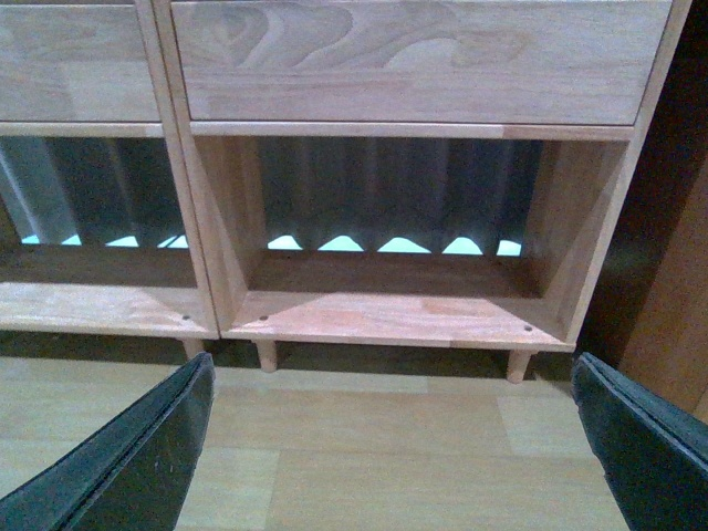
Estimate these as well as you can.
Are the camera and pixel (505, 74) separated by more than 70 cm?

no

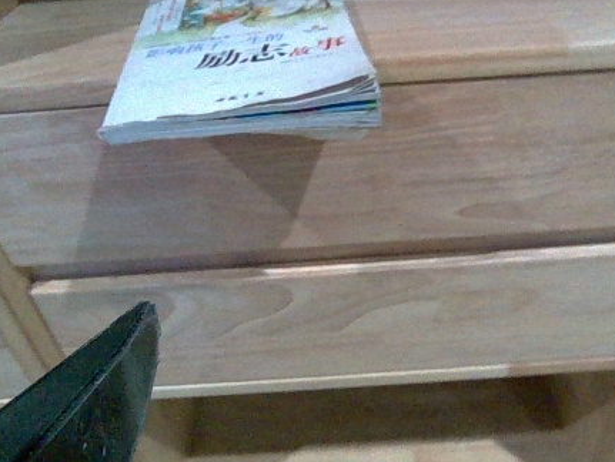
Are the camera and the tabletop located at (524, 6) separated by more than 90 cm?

no

